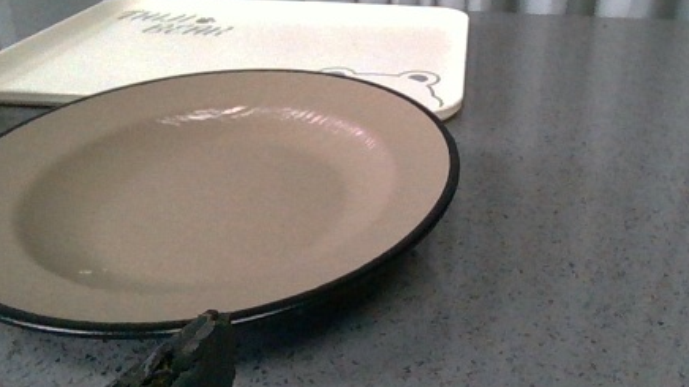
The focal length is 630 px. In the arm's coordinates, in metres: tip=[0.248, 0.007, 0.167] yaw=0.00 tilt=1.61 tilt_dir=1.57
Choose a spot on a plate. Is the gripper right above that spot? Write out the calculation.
Plate: at (236, 193)
Spot straight below the gripper: below the picture
Gap right in the picture ≈ -0.105 m
Gap up in the picture ≈ 0.204 m
Picture right, in the arm's axes = (cos(yaw), sin(yaw)) = (cos(0.00), sin(0.00)) = (1.000, 0.000)
Picture up, in the arm's axes = (-sin(yaw), cos(yaw)) = (0.000, 1.000)
Move = gap right × picture right + gap up × picture up = -0.105 × (1.000, 0.000) + 0.204 × (0.000, 1.000) = (-0.105, 0.204) m
New position = tip + move = (0.248, 0.007) + (-0.105, 0.204) = (0.143, 0.211) m
Distance to move = √((-0.105)² + 0.204²) = 0.229 m
Lined up (within 0.02 m)? 0.229 ≥ 0.02, so no
